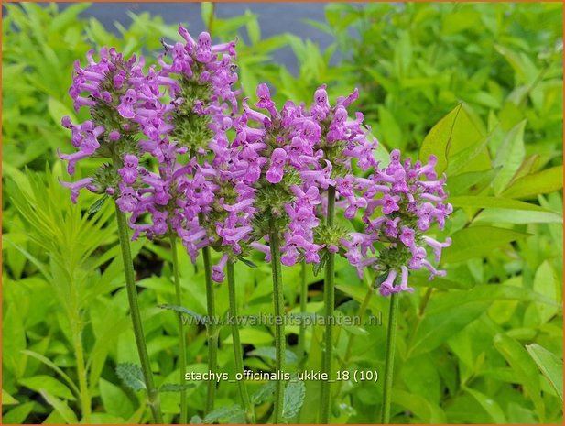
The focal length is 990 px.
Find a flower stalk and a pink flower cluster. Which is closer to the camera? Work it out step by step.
Flower stalk: pixel (137, 315), depth ≈ 48.5 cm
Pink flower cluster: pixel (246, 167), depth ≈ 43.3 cm
Comparison: 43.3 < 48.5
Closer to the camera: pink flower cluster
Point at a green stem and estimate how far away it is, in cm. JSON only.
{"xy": [329, 318], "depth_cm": 47.6}
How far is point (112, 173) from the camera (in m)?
0.465
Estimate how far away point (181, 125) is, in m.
0.467
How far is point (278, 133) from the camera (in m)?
0.433
